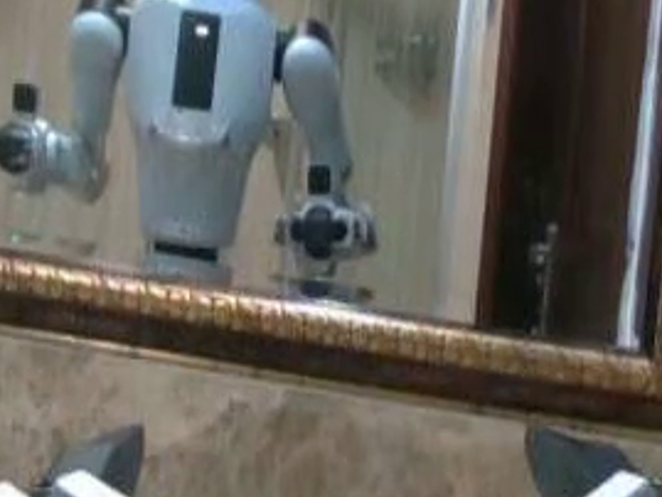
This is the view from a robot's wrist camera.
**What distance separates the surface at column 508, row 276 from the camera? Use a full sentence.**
The camera sees the surface at column 508, row 276 at a depth of 124.1 centimeters.

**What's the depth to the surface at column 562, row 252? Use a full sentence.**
Measured from the camera, the surface at column 562, row 252 is 120.7 centimeters away.

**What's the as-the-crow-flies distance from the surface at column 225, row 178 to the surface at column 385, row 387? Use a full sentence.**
The estimated distance from the surface at column 385, row 387 to the surface at column 225, row 178 is 53.5 centimeters.

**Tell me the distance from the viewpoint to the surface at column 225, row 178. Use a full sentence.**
The depth of the surface at column 225, row 178 is 116.5 centimeters.

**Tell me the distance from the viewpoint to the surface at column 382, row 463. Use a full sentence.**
The z-distance from the camera to the surface at column 382, row 463 is 69.9 centimeters.

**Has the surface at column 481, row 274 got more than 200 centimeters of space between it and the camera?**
no

